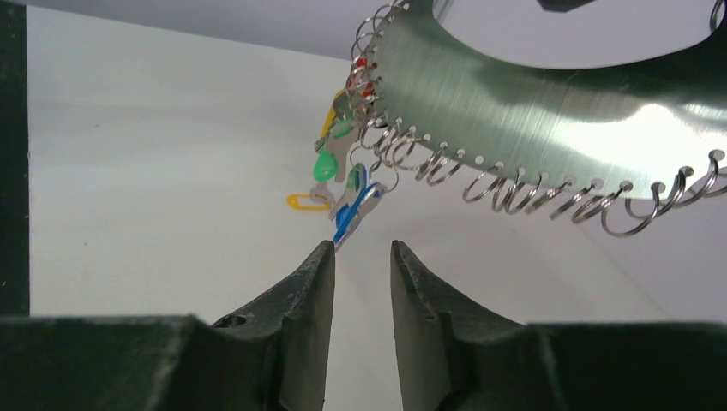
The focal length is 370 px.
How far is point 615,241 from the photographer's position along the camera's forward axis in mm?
578

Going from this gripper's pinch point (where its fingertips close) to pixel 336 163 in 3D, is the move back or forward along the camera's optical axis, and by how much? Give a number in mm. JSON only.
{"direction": "forward", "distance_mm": 120}

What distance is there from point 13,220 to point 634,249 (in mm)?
732

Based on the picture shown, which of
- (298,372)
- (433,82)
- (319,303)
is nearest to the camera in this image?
(298,372)

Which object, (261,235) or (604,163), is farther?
(261,235)

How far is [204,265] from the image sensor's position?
0.301 meters

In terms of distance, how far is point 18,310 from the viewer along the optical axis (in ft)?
0.761

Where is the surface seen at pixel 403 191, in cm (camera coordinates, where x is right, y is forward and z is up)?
(4.8, 48.8, 1.9)

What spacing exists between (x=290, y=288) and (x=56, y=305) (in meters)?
0.238

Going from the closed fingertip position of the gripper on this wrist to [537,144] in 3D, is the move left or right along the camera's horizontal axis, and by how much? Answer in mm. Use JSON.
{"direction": "right", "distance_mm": 74}

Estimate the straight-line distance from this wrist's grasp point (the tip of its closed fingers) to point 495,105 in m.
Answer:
0.086

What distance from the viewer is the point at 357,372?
0.289 metres

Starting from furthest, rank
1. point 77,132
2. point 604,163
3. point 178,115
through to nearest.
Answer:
point 178,115 → point 77,132 → point 604,163

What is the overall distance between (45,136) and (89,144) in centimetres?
3.3

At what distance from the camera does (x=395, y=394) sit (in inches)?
11.39

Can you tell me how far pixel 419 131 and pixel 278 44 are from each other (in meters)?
0.607

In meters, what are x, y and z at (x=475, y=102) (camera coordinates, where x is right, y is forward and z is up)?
(0.049, 0.167, 0.047)

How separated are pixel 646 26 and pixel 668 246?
316mm

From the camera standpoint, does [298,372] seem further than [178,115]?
No

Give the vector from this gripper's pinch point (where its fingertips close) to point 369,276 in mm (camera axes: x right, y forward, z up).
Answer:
(5, 214, -53)

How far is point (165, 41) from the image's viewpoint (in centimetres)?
50.4

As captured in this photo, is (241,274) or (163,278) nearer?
(163,278)

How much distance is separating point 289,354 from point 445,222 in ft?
1.427

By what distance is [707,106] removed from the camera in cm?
13.3

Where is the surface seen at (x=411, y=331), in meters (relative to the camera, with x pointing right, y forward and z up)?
(0.010, 0.082, -0.028)

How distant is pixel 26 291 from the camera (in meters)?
0.240

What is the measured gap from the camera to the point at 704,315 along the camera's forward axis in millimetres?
502
